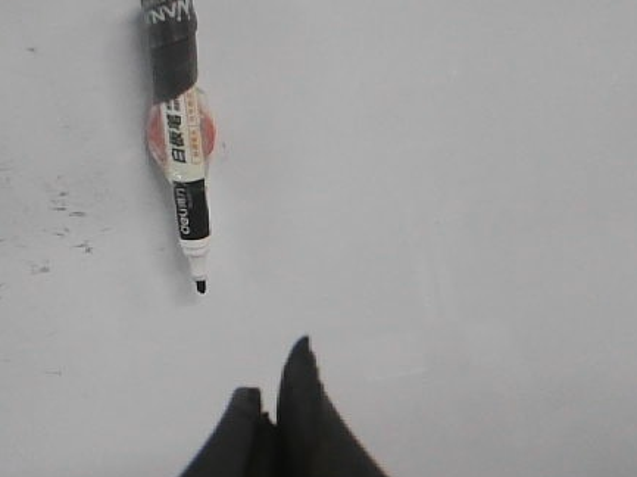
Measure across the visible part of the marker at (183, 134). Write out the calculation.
Actual span ≈ 2.9 cm
Opposite edges: (147, 136), (215, 133)
Span in pixels = sqrt((215 - 147)^2 + (136 - 133)^2) = 68 px
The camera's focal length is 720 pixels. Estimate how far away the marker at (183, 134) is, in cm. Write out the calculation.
Depth = focal length * actual span / span in pixels = 720 * 2.9 / 68 = 30.7 cm
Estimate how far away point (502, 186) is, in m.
0.364
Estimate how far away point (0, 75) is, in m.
0.306
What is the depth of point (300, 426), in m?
0.106
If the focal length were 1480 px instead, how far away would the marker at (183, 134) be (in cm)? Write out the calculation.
Depth = focal length * actual span / span in pixels = 1480 * 2.9 / 68 = 63.1 cm
